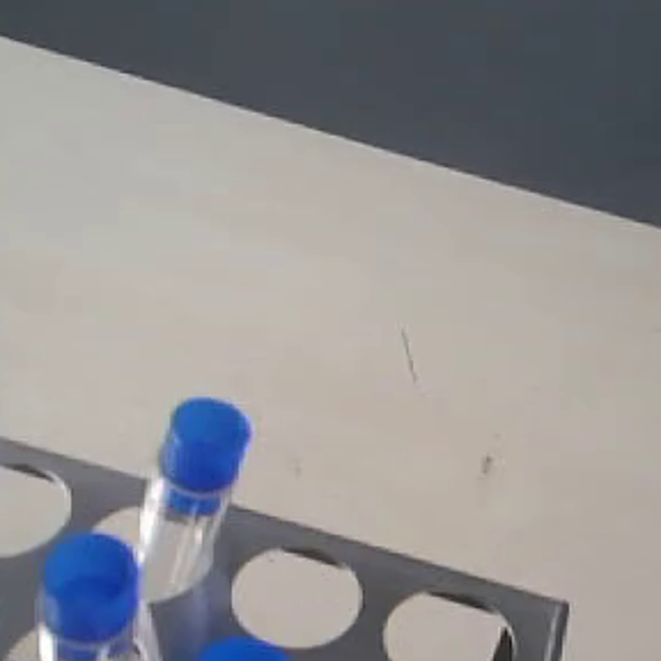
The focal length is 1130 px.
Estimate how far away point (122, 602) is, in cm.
13.6
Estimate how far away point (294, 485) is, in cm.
32.8
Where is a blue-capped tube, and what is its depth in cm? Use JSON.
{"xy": [184, 503], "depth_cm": 16.4}
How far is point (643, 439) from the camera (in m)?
0.366
